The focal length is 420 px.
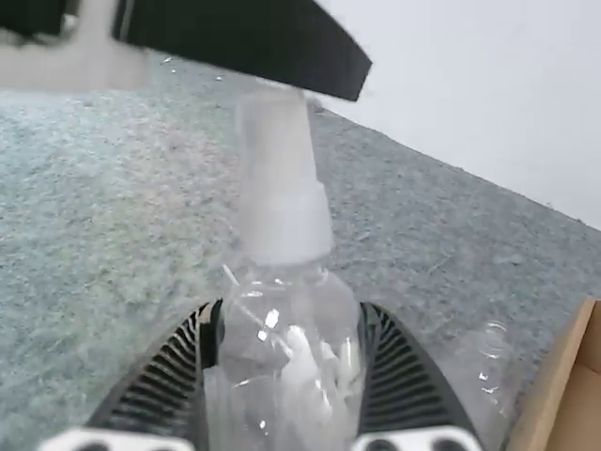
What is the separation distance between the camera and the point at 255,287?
0.123m

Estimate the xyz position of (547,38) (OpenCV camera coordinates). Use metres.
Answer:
(0.245, -0.193, 0.434)

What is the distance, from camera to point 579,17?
0.410 m

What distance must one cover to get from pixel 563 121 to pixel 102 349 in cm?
48.7

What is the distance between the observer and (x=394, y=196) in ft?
1.550

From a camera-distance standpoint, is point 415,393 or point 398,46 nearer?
point 415,393

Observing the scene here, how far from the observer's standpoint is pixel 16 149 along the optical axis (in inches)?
15.21

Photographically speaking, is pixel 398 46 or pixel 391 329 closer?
pixel 391 329

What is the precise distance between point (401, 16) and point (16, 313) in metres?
0.485

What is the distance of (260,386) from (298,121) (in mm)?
74

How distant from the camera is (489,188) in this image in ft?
1.666

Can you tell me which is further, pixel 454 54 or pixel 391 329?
pixel 454 54

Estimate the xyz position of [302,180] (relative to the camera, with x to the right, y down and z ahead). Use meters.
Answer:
(-0.002, -0.012, 0.110)

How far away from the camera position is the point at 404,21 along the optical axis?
50.5 cm

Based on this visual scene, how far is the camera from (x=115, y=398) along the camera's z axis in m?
0.084

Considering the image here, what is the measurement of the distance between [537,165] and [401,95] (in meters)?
0.187

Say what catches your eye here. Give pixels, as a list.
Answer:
- clear bottle [282, 362]

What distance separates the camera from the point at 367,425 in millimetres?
83
